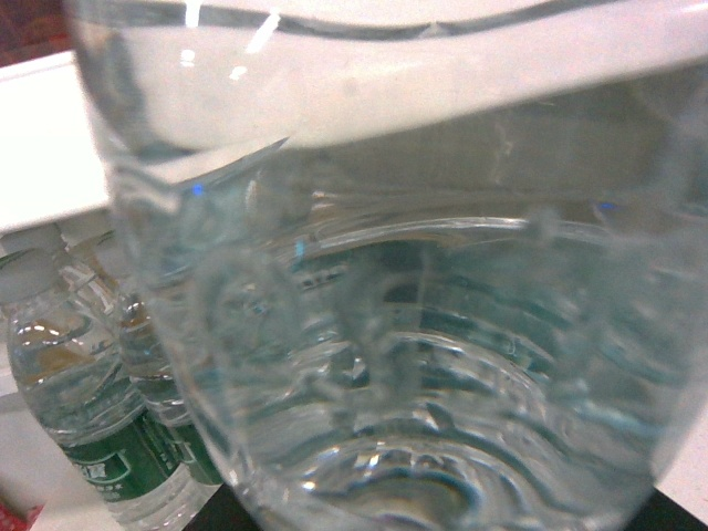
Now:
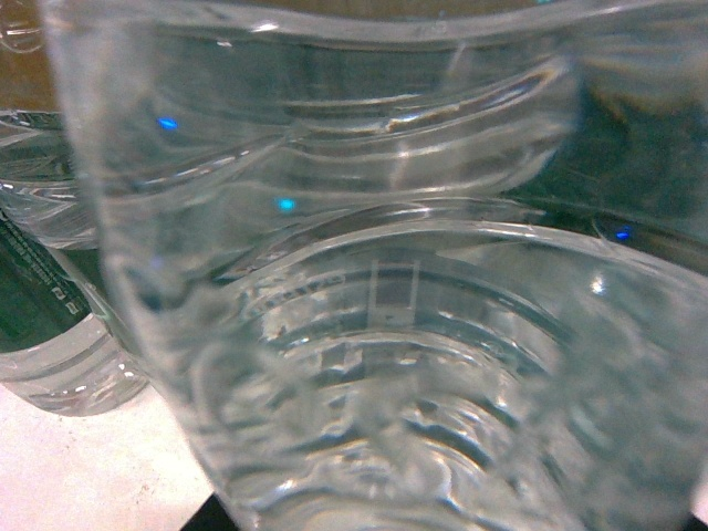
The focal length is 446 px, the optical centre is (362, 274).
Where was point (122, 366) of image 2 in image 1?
[190, 506]
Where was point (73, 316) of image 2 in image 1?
[169, 470]
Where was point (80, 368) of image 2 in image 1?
[168, 508]
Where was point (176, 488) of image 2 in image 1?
out of view
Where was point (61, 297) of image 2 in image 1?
[164, 459]
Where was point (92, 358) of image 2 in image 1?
[175, 500]
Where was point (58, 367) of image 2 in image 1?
[157, 508]
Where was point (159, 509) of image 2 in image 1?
out of view
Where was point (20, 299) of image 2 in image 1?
[145, 463]
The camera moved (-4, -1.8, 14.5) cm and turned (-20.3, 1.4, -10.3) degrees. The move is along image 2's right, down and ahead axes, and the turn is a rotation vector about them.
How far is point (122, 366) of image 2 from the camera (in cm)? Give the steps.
Match in image 1: (190, 506)
Lens distortion: small
Without the rotation = (190, 506) rotated by (20.3, -1.4, 10.3) degrees = (173, 301)
Disparity in y = 301 - 366 = -65 px
Pixels from centre = 301 - 274 = 27 px
Depth = (focal length * move down - pixels from centre * move ahead) / disparity = (446 * (-1.8) - 27 * 14.5) / (-65) = (-802.8 - 391.5) / (-65) = -1194.3 / (-65) = 18.4 cm
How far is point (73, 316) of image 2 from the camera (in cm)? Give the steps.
Match in image 1: (169, 470)
Lens distortion: small
Without the rotation = (169, 470) rotated by (20.3, -1.4, 10.3) degrees = (154, 267)
Disparity in x = 154 - 73 = 81 px
Pixels from centre = 154 - 362 = -208 px
Depth = (focal length * move right - pixels from centre * move ahead) / disparity = (446 * (-4) - (-208) * 14.5) / 81 = (-1784 - (-3016)) / 81 = 1232 / 81 = 15.2 cm
